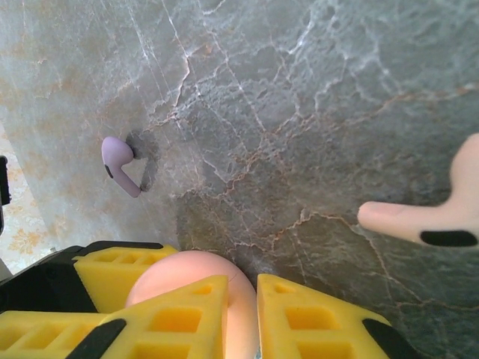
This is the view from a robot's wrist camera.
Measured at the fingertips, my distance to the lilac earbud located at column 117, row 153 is 3.4 inches.
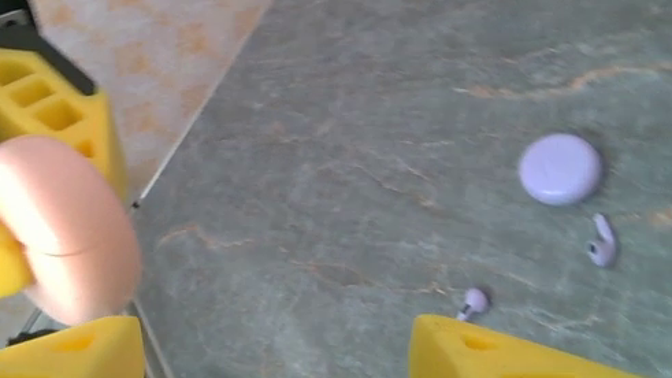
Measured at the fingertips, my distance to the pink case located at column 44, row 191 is 2.2 inches.
